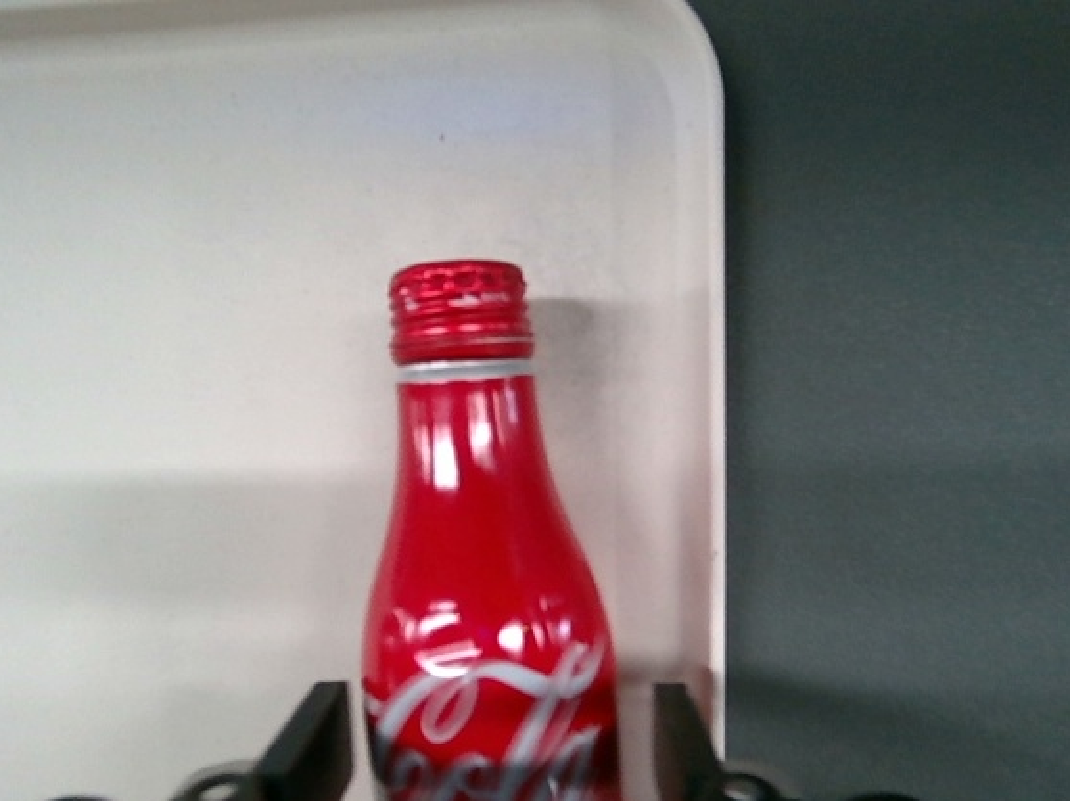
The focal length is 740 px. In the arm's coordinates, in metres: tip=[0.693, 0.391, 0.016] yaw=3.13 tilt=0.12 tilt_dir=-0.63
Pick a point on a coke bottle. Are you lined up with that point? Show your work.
Coke bottle: pixel (491, 633)
Going straight down, the gripper lands at: (491, 714)
Error right in the picture ≈ 0.004 m
Error up in the picture ≈ 0.023 m
Picture right, in the arm's axes = (cos(yaw), sin(yaw)) = (cos(3.13), sin(3.13)) = (-1.000, 0.012)
Picture up, in the arm's axes = (-sin(yaw), cos(yaw)) = (-0.012, -1.000)
Move = error right × picture right + error up × picture up = 0.004 × (-1.000, 0.012) + 0.023 × (-0.012, -1.000) = (-0.004, -0.023) m
New position = tip + move = (0.693, 0.391) + (-0.004, -0.023) = (0.689, 0.368) m
Distance to move = √((-0.004)² + (-0.023)²) = 0.023 m
Lined up (within 0.02 m)? 0.023 ≥ 0.02, so no
